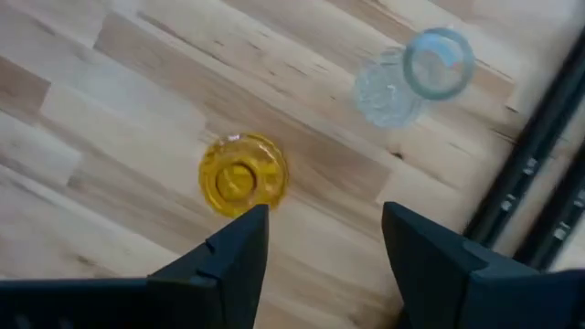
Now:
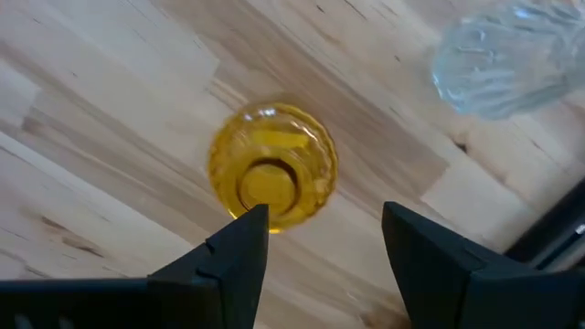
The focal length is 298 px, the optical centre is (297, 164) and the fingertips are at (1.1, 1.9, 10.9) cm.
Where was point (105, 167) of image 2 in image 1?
[129, 209]
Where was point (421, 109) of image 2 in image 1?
[358, 131]
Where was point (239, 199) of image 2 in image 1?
[217, 191]
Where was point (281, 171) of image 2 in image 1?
[244, 169]
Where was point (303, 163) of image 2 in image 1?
[259, 165]
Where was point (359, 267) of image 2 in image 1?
[340, 269]
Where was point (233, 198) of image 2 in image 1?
[214, 190]
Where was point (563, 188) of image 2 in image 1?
[488, 177]
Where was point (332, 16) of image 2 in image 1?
[282, 77]
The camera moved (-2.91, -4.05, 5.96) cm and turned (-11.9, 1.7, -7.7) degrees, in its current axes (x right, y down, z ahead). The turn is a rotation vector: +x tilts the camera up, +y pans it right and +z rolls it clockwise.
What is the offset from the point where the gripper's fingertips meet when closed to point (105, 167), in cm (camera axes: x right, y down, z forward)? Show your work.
Match in image 1: (129, 209)
Lens distortion: small
Corrected for the turn = (129, 209) rotated by (11.9, -1.7, 7.7) degrees = (117, 123)
Parallax in y = 123 - 167 = -44 px
Pixels from centre = 123 - 164 = -41 px
Depth = (focal length × move down - pixels from centre × move ahead) / parallax = (298 × (-4.05) - (-41) × 5.96) / (-44) = (-1206.9 - (-244.36)) / (-44) = -962.54 / (-44) = 21.9 cm
Right of the camera ≈ -14.3 cm
Down from the camera ≈ 0.2 cm
From the fingertips = (right, down, depth) - fingertips = (-14.3, 0.2, 21.9) - (1.1, 1.9, 10.9) = (-15.4, -1.7, 11.0) cm
Is that point where the fingertips would close? no
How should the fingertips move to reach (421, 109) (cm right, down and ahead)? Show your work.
Match in image 1: (358, 131)
Lens distortion: small
Corrected for the turn = (358, 131) rotated by (11.9, -1.7, 7.7) degrees = (360, 75)
Parallax in x = 360 - 421 = -61 px
Pixels from centre = 360 - 297 = 63 px
Depth = (focal length × move right - pixels from centre × move ahead) / parallax = (298 × (-2.91) - 63 × 5.96) / (-61) = (-867.18 - 375.48) / (-61) = -1242.66 / (-61) = 20.4 cm
Right of the camera ≈ 8.6 cm
Down from the camera ≈ -3.8 cm
From the fingertips = (right, down, depth) - fingertips = (8.6, -3.8, 20.4) - (1.1, 1.9, 10.9) = (7.5, -5.7, 9.5) cm
Is that point where the fingertips would close? no
